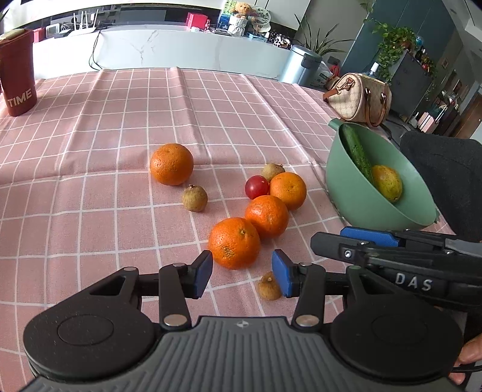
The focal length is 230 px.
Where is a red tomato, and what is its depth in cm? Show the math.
Location: (256, 187)
Opposite edges: (245, 190), (268, 182)
Size in pixels = sqrt((268 - 245)^2 + (190 - 182)^2) = 24 px
Real size ≈ 2.7 cm
Depth = focal length * real size / size in pixels = 230 * 2.7 / 24 = 25.9 cm
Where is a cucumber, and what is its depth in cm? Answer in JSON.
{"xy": [354, 147], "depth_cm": 27.1}
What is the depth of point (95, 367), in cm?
3.5
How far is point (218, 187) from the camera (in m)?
0.25
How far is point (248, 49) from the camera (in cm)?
143.7
